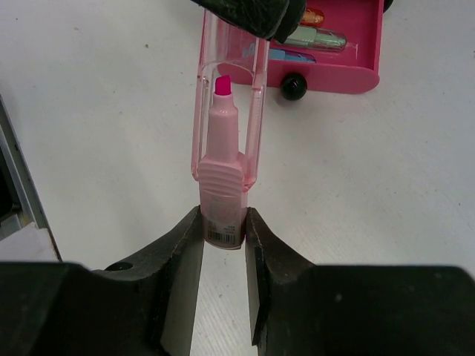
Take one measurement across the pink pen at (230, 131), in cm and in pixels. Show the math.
True span ≈ 2.6 cm
Edges: (194, 128), (259, 134)
Span in the image = √((259 - 194)² + (134 - 128)²) = 65 px
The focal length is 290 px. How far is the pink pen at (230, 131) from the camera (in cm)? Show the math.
Depth = focal length · true span / span in the image = 290 · 2.6 / 65 = 11.6 cm
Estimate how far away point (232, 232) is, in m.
0.129
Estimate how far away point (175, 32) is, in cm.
39.9
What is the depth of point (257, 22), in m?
0.085
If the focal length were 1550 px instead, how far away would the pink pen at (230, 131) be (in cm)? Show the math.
Depth = focal length · true span / span in the image = 1550 · 2.6 / 65 = 62.0 cm
